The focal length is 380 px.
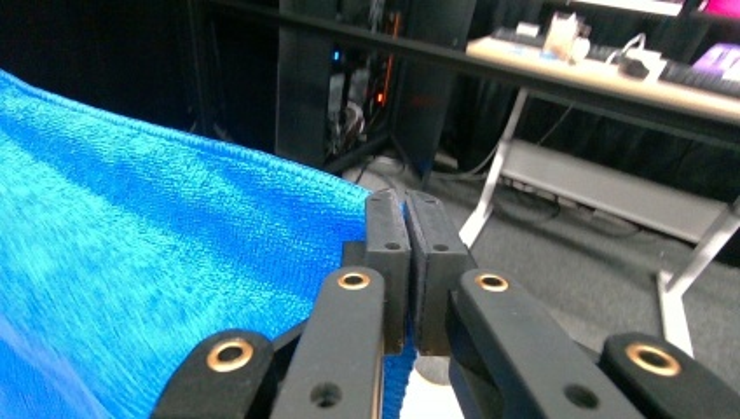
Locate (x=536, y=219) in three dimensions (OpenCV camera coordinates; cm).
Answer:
(74.8, 4.5, 169.3)

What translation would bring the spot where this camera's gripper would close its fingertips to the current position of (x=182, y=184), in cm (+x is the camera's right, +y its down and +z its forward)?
(-9.5, -1.8, 6.2)

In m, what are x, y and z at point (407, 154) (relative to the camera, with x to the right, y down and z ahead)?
(0.177, -0.254, 1.768)

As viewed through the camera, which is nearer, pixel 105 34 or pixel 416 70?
pixel 105 34

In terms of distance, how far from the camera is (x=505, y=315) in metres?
0.063

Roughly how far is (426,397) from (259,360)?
11.28 inches

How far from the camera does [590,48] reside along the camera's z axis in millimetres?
1071

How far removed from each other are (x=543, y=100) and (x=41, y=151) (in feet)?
5.542

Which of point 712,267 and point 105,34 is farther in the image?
point 712,267

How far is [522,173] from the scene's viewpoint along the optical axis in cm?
148.6

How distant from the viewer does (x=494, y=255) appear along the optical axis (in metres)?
1.451

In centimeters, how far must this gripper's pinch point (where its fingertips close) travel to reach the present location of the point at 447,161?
194.2

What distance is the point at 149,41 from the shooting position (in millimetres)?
1212

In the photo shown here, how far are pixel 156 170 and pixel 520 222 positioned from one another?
5.455ft

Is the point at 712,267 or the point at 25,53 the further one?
the point at 712,267

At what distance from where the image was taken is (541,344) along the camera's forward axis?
56 mm

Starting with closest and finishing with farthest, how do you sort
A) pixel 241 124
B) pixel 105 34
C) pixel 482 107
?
1. pixel 105 34
2. pixel 241 124
3. pixel 482 107

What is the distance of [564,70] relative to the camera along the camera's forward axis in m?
0.887

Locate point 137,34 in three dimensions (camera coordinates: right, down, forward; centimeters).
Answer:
(-72.6, -54.7, 117.5)

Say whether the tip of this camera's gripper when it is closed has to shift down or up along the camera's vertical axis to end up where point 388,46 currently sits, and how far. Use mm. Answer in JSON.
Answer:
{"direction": "up", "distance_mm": 416}

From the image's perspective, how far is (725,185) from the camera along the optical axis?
146.7cm

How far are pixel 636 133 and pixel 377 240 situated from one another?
1845 millimetres

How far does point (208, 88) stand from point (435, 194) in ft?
3.433

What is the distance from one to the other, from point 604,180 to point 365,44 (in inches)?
38.63

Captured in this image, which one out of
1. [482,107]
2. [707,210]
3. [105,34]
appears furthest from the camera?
[482,107]

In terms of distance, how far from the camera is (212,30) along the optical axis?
4.235 feet

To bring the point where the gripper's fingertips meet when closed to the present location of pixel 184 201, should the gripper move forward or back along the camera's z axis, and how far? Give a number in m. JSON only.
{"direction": "forward", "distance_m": 0.063}
